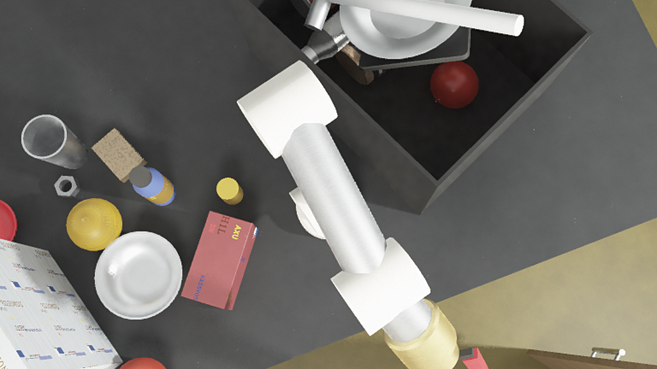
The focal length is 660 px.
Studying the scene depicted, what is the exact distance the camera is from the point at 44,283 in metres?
0.95

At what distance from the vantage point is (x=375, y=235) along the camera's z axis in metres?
0.72

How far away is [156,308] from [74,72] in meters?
0.43

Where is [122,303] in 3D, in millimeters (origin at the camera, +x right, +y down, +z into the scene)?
(-317, 184, 1026)

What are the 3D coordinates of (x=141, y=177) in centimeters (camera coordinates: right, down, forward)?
(-26.9, -1.0, 95.7)

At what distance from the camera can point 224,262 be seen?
0.98m

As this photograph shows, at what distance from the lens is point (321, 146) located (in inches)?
28.10

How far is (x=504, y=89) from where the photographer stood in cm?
109.2

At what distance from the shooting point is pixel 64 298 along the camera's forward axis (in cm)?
98.1

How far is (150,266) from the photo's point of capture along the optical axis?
3.436 ft

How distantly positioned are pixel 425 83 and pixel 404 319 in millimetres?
489

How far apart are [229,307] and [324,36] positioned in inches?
17.07

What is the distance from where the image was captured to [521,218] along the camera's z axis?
1049 mm

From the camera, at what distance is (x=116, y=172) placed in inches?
41.90

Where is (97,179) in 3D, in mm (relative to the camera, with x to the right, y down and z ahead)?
(-376, -8, 1084)

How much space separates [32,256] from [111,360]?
0.629 ft

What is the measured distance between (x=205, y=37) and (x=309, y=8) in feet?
0.76
